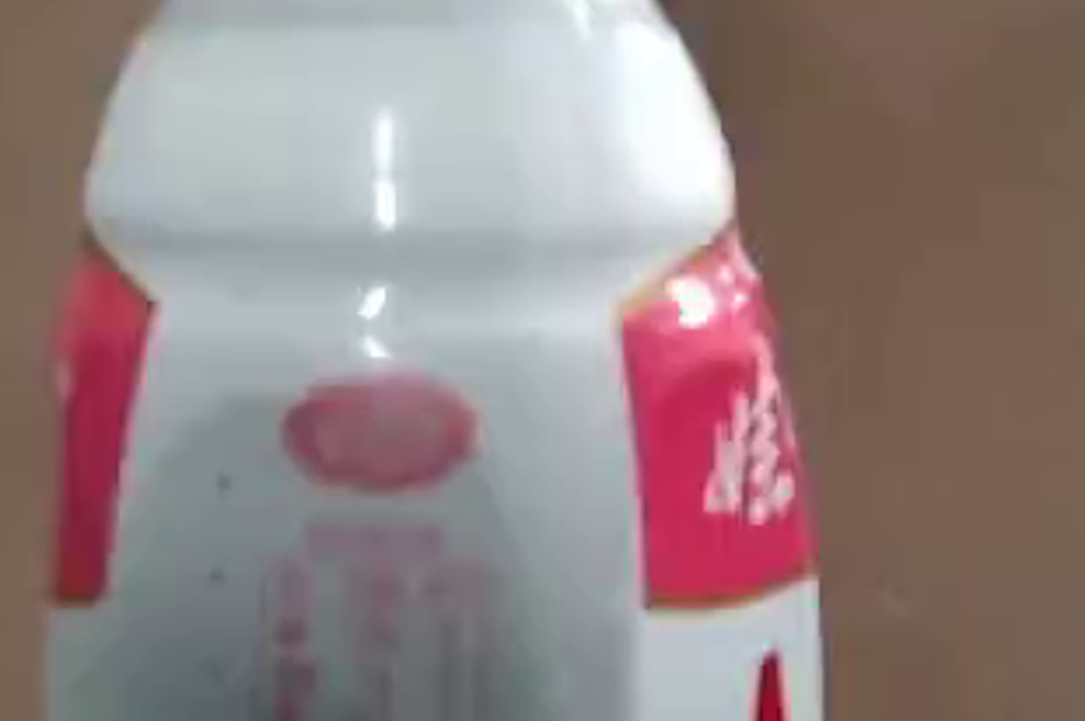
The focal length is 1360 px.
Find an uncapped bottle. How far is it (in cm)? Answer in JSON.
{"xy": [383, 645], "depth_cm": 8.5}
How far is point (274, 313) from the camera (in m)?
0.084
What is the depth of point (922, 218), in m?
0.555
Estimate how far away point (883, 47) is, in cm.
64.0
